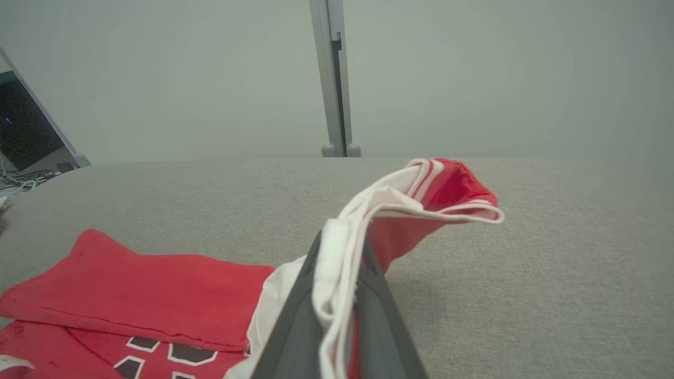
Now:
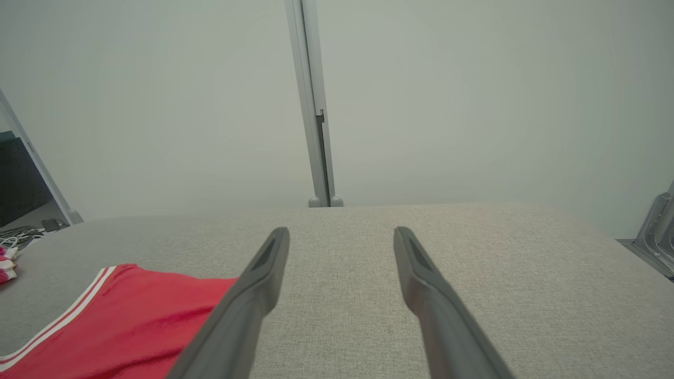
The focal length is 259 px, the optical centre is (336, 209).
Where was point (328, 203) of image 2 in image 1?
[344, 151]
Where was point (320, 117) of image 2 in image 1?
[336, 43]
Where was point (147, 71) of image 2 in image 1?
out of view
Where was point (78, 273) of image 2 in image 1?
[58, 229]
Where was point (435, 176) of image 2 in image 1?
[472, 122]
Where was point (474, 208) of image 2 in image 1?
[526, 166]
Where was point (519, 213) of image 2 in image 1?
[585, 176]
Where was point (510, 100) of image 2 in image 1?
[582, 25]
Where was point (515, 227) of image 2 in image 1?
[580, 194]
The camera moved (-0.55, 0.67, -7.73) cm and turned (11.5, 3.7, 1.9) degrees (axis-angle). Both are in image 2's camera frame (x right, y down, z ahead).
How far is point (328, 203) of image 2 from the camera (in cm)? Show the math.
In image 1: (344, 151)
Lens distortion: small
Corrected for the turn = (344, 151) rotated by (-11.5, -3.7, -1.9) degrees = (326, 204)
Shift in x = 326 - 328 = -2 px, too small to triangulate
Depth by eye ≈ 86.9 cm
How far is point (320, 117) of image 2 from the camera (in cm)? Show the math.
In image 1: (336, 43)
Lens distortion: small
Corrected for the turn = (336, 43) rotated by (-11.5, -3.7, -1.9) degrees = (316, 109)
Shift in y = 109 - 117 = -8 px, too small to triangulate
Depth by eye ≈ 73.1 cm
